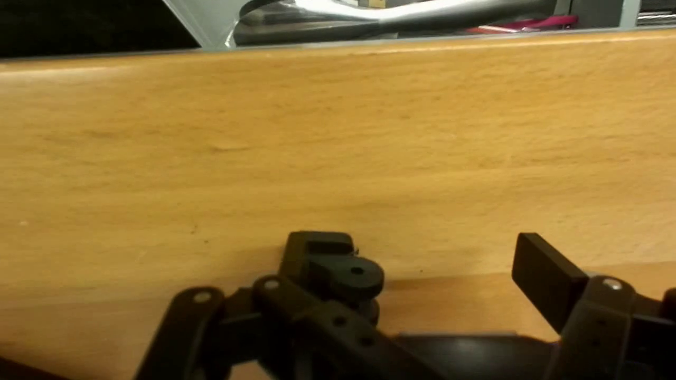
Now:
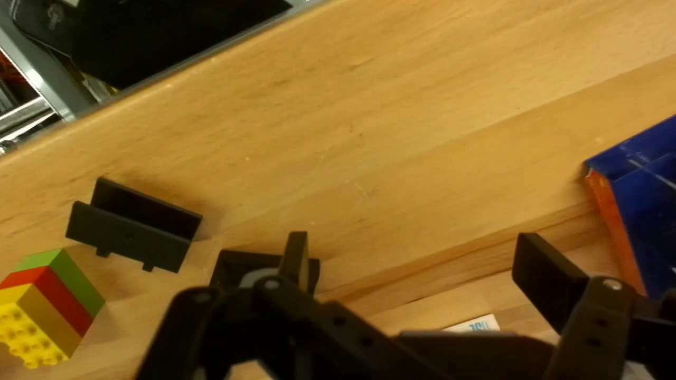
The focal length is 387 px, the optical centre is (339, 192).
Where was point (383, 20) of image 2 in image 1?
[272, 105]
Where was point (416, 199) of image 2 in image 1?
hidden
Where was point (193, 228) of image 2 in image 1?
out of view
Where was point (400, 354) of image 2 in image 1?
on the gripper
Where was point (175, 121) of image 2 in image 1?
out of view
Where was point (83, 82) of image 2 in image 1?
out of view
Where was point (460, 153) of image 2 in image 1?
hidden
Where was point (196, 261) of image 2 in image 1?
out of view
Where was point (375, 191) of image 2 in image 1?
hidden
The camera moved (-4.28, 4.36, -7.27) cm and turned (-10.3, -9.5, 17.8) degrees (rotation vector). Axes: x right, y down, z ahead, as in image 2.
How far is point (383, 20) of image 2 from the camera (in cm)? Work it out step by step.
Match in image 1: (272, 105)
Lens distortion: small
With the camera's turn undone = (272, 105) rotated by (10.3, 9.5, -17.8) degrees = (299, 48)
Disparity in x = 299 − 383 = -84 px
Pixels from centre = 299 − 339 = -40 px
Depth = (focal length × move right − pixels from centre × move ahead) ÷ disparity = (387 × (-4.28) − (-40) × (-7.27)) ÷ (-84) = (-1656.36 − 290.8) ÷ (-84) = -1947.16 ÷ (-84) = 23.2 cm
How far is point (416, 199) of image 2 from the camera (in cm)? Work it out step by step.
Match in image 1: hidden, so can't triangulate
Depth ≈ 30.3 cm
